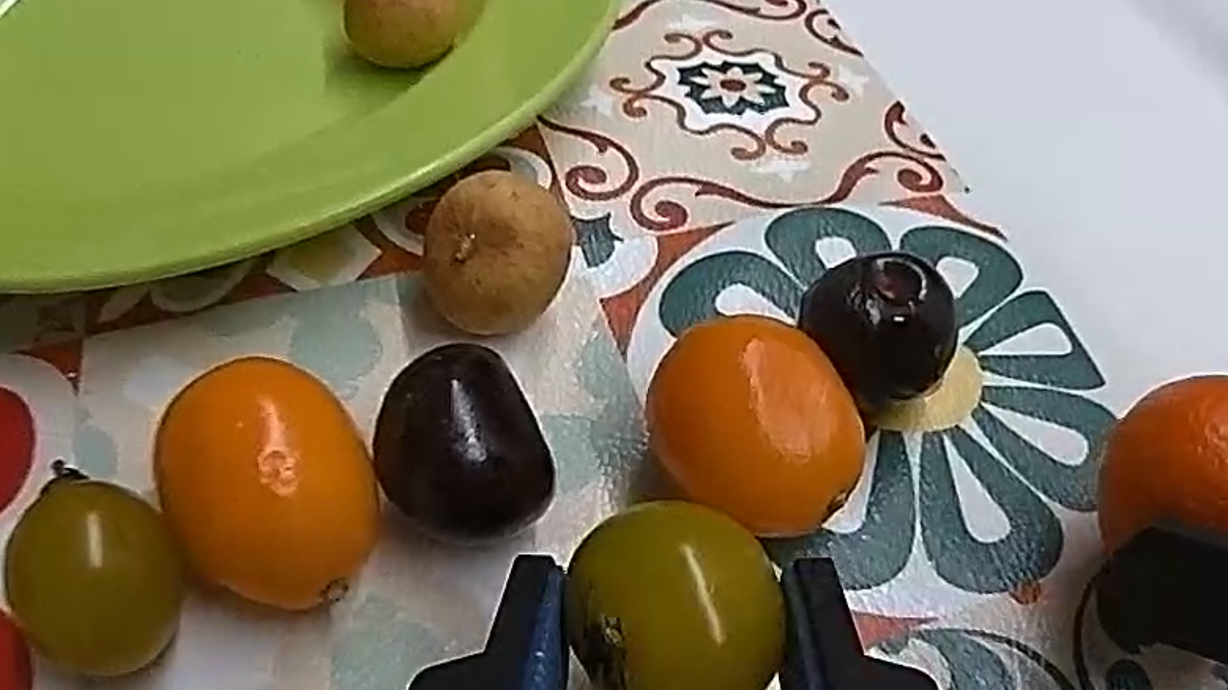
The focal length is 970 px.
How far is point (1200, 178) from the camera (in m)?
0.24
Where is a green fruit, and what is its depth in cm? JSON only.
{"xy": [95, 580], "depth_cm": 11.0}
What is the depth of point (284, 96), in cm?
20.3
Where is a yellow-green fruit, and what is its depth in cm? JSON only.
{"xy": [678, 612], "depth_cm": 10.7}
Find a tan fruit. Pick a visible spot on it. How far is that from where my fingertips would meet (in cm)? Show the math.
Where the fingertips would meet: at (669, 591), depth: about 13.1 cm
Tan fruit: at (497, 249), depth: about 15.6 cm
Forward = object depth - fingertip depth = 15.6 - 13.1 = 2.5 cm
Right of the fingertips: about -2.8 cm
Down from the fingertips: about -4.9 cm
Total distance = sqrt(forward^2 + right^2 + down^2) = sqrt(2.5^2 + (-2.8)^2 + (-4.9)^2) = 6.2 cm
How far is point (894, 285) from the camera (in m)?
0.15
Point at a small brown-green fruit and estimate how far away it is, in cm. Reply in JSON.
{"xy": [402, 5], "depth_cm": 19.5}
